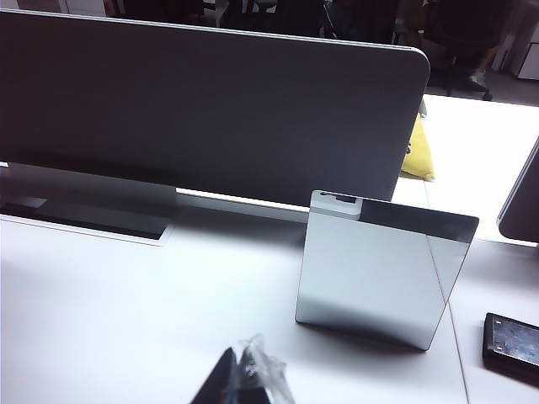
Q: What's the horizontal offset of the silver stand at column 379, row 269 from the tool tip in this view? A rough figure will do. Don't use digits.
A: fourteen centimetres right
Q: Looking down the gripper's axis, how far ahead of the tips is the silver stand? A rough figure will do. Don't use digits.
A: thirty-three centimetres
